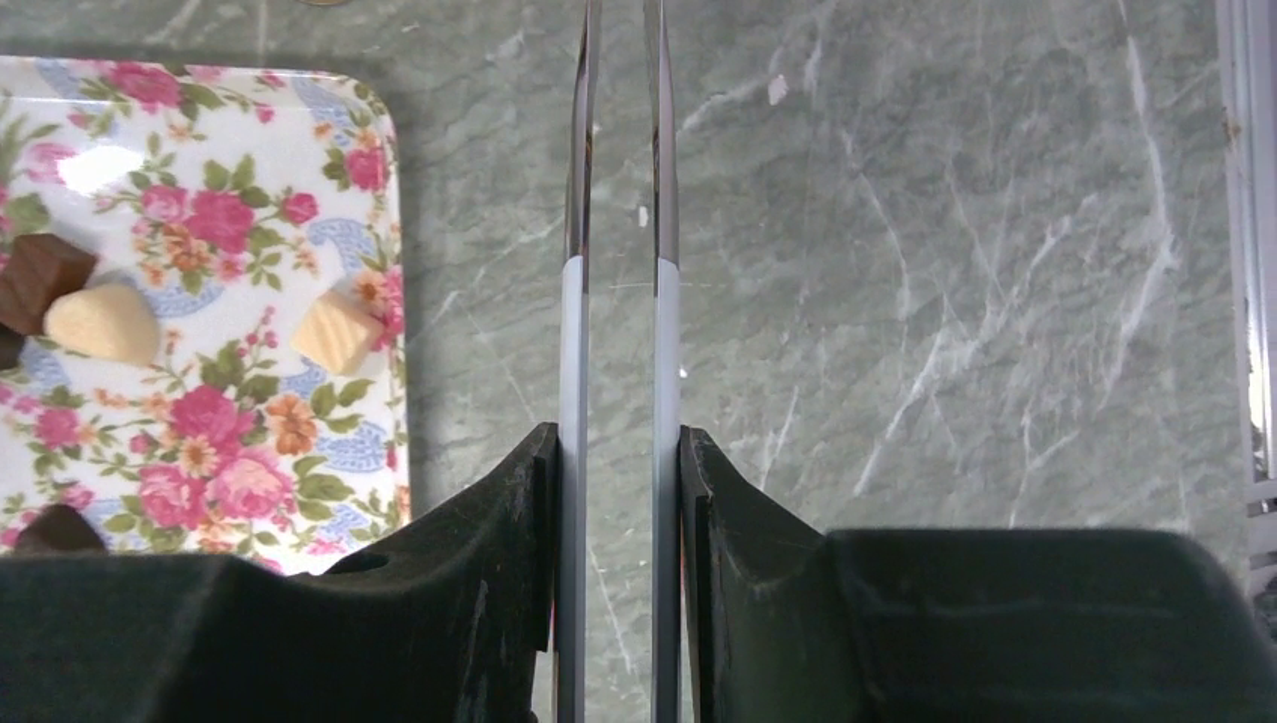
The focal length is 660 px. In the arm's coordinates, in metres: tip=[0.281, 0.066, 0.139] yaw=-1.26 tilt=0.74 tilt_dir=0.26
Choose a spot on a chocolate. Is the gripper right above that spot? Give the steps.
Chocolate: pixel (45, 271)
Where the gripper would land: (624, 362)
Offset right in the picture ≈ -0.214 m
Offset up in the picture ≈ 0.039 m
Picture right, in the arm's axes = (cos(yaw), sin(yaw)) = (cos(-1.26), sin(-1.26)) = (0.306, -0.952)
Picture up, in the arm's axes = (-sin(yaw), cos(yaw)) = (0.952, 0.306)
Move = offset right × picture right + offset up × picture up = -0.214 × (0.306, -0.952) + 0.039 × (0.952, 0.306) = (-0.028, 0.216) m
Target = tip + move = (0.281, 0.066) + (-0.028, 0.216) = (0.253, 0.282) m
Length of the move = √((-0.028)² + 0.216²) = 0.218 m
Lined up (within 0.02 m)? 0.218 ≥ 0.02, so no
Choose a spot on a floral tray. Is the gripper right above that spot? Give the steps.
Floral tray: pixel (205, 172)
Where the gripper would land: (624, 362)
Offset right in the picture ≈ -0.163 m
Offset up in the picture ≈ 0.078 m
Picture right, in the arm's axes = (cos(yaw), sin(yaw)) = (cos(-1.26), sin(-1.26)) = (0.306, -0.952)
Picture up, in the arm's axes = (-sin(yaw), cos(yaw)) = (0.952, 0.306)
Move = offset right × picture right + offset up × picture up = -0.163 × (0.306, -0.952) + 0.078 × (0.952, 0.306) = (0.024, 0.179) m
Target = tip + move = (0.281, 0.066) + (0.024, 0.179) = (0.305, 0.245) m
Length of the move = √(0.024² + 0.179²) = 0.181 m
Lined up (within 0.02 m)? 0.181 ≥ 0.02, so no
